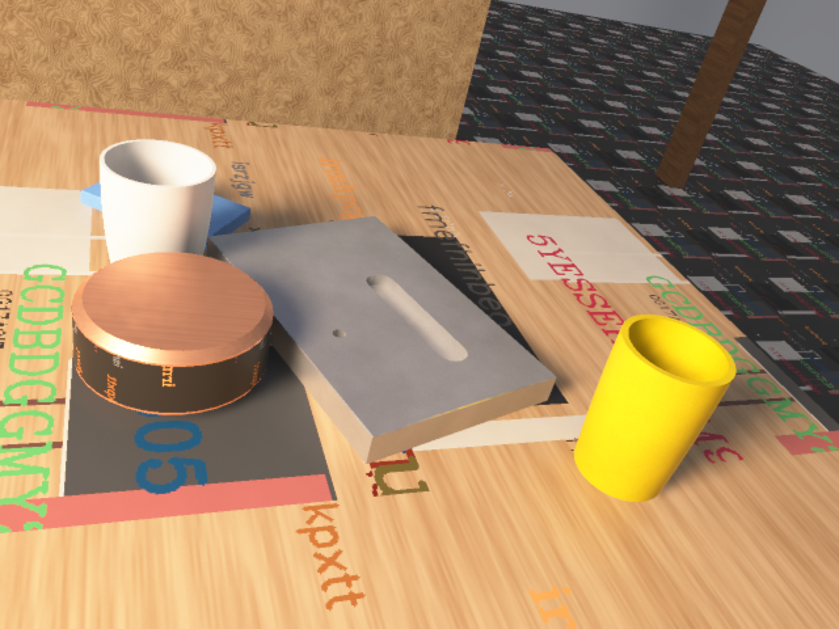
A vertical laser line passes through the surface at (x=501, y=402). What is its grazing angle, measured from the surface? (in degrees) 1
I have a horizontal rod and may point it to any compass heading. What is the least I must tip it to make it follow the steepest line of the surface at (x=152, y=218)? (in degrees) 88
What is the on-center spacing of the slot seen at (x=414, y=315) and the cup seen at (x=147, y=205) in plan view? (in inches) 6
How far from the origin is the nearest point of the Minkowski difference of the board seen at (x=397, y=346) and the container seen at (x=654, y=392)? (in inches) 1
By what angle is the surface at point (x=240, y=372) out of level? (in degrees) 90
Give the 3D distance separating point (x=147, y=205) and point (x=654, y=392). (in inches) 10
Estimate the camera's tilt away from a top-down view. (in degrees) 57
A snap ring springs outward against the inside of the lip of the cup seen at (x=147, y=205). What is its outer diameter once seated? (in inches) 2
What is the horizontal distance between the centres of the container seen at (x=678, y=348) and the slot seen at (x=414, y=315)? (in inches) 5
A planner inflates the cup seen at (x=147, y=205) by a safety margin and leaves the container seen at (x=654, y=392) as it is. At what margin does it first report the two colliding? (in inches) 8
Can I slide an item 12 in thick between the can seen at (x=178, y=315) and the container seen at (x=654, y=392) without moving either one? no
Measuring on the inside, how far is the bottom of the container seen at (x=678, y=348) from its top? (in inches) 3
